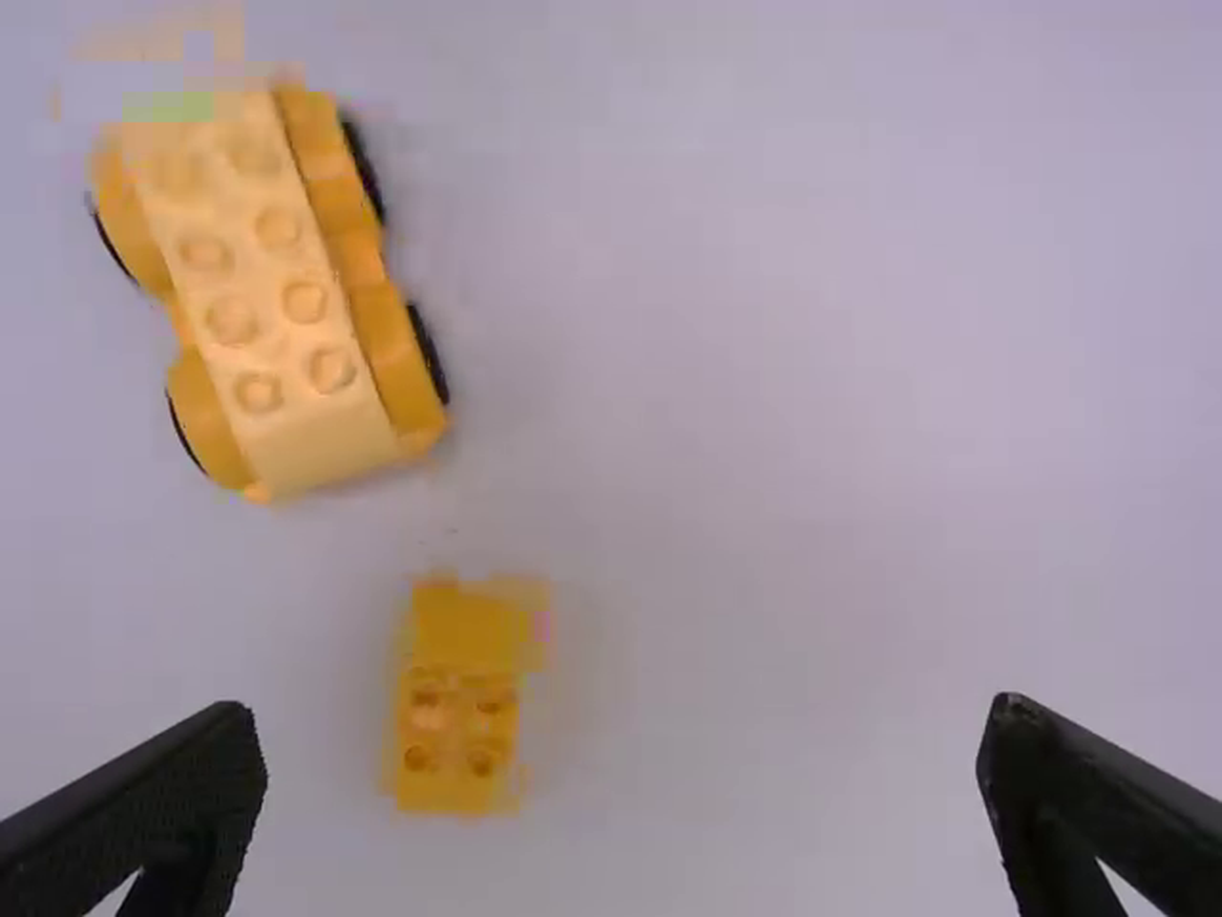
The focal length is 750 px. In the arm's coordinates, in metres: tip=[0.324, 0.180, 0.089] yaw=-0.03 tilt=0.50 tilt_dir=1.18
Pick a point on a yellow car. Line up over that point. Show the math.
Yellow car: pixel (239, 209)
Spot straight below the gripper: (539, 593)
Gap right in the image ≈ -0.068 m
Gap up in the image ≈ 0.092 m
Image right, in the arm's axes = (cos(yaw), sin(yaw)) = (cos(-0.03), sin(-0.03)) = (1.000, -0.030)
Image up, in the arm's axes = (-sin(yaw), cos(yaw)) = (0.030, 1.000)
Move = gap right * image right + gap up * image up = -0.068 * (1.000, -0.030) + 0.092 * (0.030, 1.000) = (-0.065, 0.094) m
Goal = tip + move = (0.324, 0.180) + (-0.065, 0.094) = (0.259, 0.274) m
Length of the move = sqrt((-0.065)^2 + 0.094^2) = 0.114 m
Lined up to begin with (within 0.02 m)? 0.114 >= 0.02, so no
